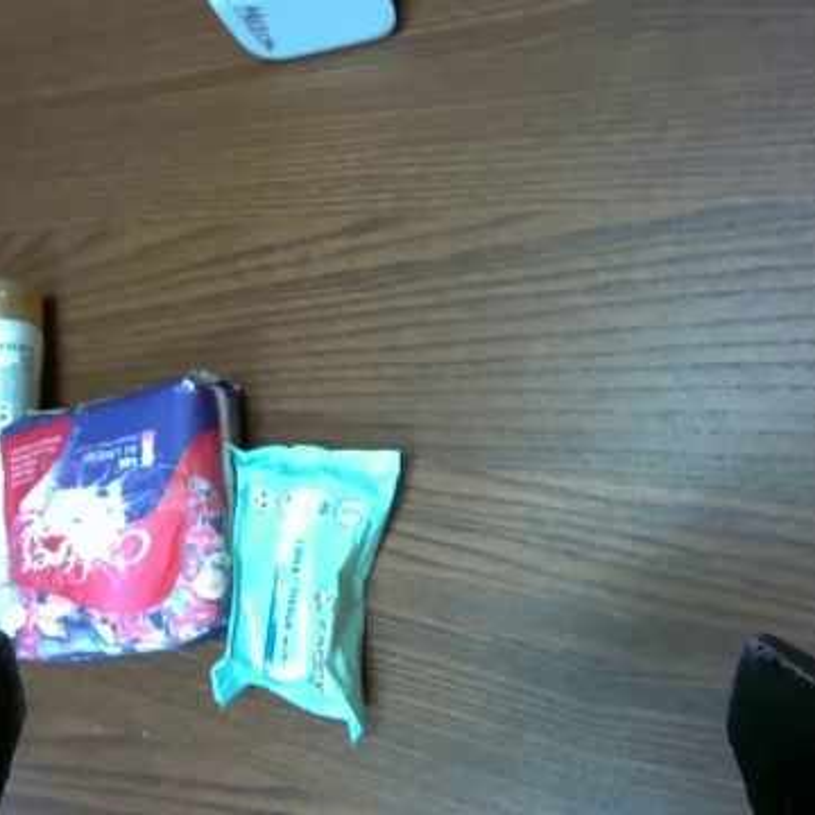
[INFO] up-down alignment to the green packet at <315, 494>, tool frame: 4 inches down.
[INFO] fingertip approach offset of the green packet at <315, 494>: 9 inches.
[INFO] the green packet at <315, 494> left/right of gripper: Left.
